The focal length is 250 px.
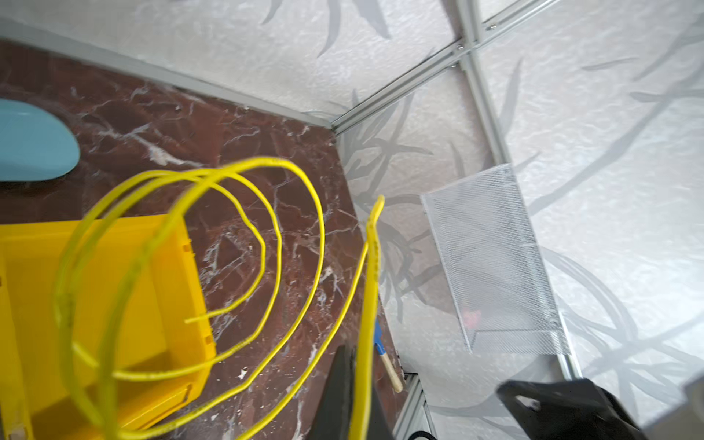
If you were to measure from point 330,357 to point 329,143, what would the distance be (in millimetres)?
475

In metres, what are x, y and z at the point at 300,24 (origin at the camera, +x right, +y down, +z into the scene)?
(-0.079, -0.287, 0.387)

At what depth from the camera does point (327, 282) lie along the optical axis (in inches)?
20.56

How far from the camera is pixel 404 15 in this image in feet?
1.44

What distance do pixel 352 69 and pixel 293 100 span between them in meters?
0.15

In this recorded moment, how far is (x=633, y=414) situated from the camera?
495mm

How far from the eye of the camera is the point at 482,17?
50.1cm

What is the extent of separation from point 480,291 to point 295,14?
2.035 ft

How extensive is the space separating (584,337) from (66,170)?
0.87 meters

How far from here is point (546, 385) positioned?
18.4 cm

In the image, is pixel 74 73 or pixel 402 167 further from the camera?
pixel 402 167

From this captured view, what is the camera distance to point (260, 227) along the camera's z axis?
419 millimetres

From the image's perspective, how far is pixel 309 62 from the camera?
47.4 centimetres

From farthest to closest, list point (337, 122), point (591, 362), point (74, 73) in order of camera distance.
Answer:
point (337, 122), point (591, 362), point (74, 73)

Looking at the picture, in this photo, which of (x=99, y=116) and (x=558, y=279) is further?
(x=558, y=279)

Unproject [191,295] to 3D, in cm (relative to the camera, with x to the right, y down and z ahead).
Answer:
(-15.8, 7.0, 24.4)

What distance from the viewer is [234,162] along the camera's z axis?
1.350 feet

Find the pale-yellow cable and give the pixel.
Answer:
(372, 262)
